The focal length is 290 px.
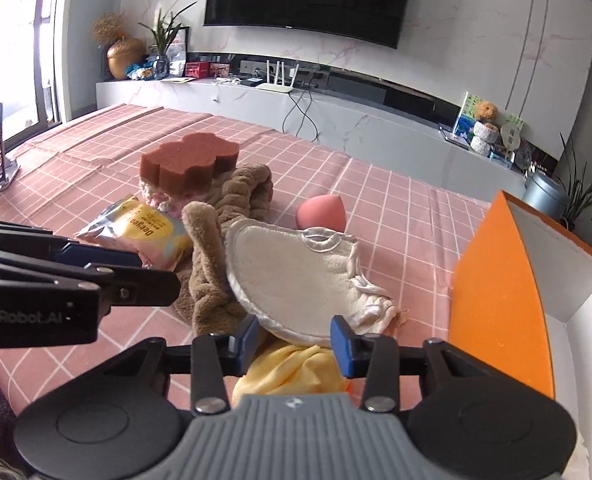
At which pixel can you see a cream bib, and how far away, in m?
(297,274), 0.222 m

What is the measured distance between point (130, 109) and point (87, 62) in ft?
7.066

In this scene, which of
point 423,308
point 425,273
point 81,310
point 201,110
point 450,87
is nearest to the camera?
point 81,310

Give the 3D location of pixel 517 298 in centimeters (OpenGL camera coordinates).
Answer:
(13.9, -3.5, -14.1)

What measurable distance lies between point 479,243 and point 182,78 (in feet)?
6.563

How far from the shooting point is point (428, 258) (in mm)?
313

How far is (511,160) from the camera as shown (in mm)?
1190

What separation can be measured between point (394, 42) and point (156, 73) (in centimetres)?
157.5

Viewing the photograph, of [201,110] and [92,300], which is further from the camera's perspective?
[201,110]

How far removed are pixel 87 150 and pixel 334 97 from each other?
1.327 meters

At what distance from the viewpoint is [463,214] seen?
16.42 inches

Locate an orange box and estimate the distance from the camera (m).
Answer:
(498,294), 0.168 m

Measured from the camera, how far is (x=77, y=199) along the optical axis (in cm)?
31.4

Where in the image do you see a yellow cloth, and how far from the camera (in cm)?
(293, 371), 14.4 cm

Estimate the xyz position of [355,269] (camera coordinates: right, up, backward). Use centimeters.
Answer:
(5.0, -2.5, -24.1)

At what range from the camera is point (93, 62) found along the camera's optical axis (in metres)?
1.767

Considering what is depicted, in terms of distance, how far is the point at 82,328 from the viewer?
69mm

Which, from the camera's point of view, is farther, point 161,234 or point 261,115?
point 261,115

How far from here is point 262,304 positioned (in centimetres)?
17.2

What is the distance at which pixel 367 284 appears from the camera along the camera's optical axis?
0.762 feet
